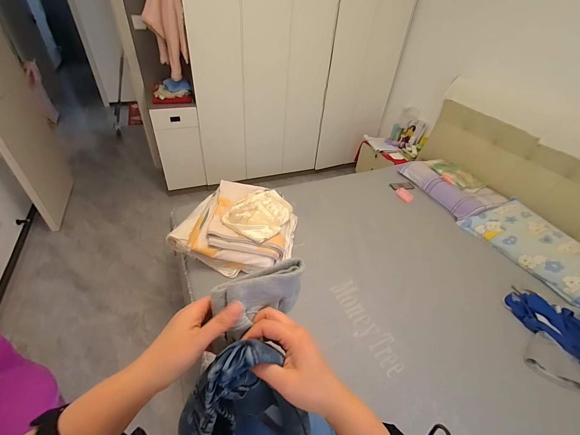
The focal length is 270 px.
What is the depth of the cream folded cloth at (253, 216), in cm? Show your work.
Endpoints: (275, 190), (234, 232)
Real size ≈ 27.9 cm
Size in pixels = √((275 − 234)² + (232 − 190)²) = 59 px
Depth = focal length × real size / size in pixels = 270 × 27.9 / 59 = 127.7 cm
